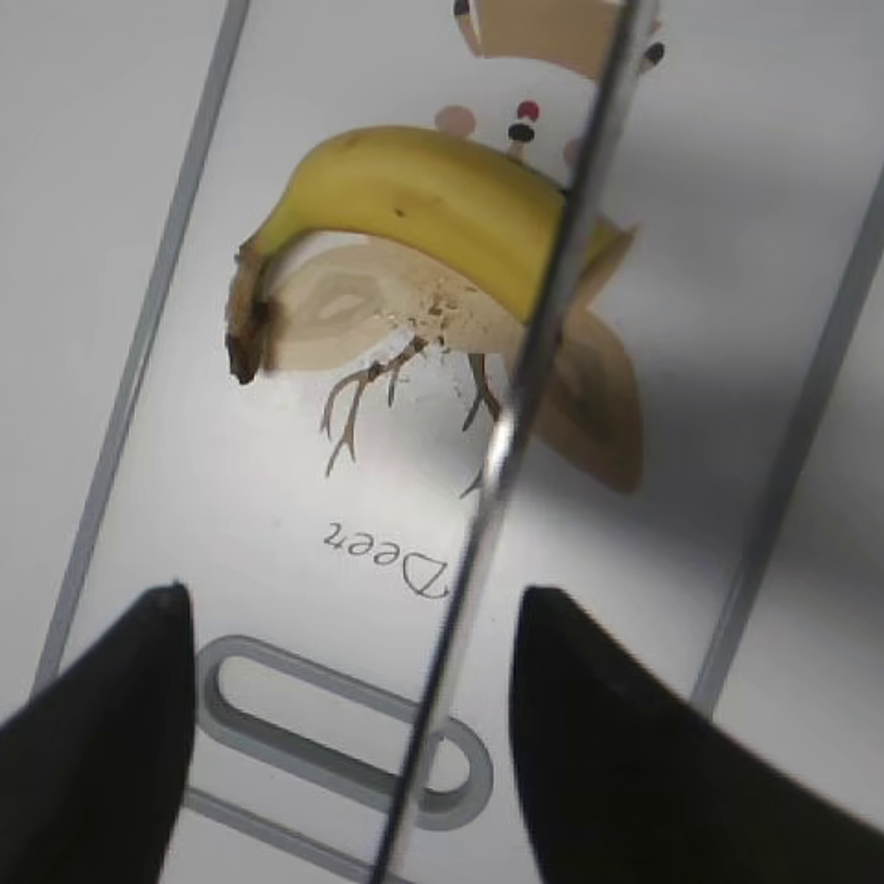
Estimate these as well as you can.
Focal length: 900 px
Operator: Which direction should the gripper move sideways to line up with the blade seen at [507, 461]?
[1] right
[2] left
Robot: 1
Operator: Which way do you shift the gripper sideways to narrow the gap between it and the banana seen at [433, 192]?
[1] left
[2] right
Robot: 2
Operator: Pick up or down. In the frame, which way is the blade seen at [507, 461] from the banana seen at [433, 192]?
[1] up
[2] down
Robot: 2
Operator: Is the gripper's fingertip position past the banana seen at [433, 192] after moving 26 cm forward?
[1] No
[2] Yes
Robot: 2
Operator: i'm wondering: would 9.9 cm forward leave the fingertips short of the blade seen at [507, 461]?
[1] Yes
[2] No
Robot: 1
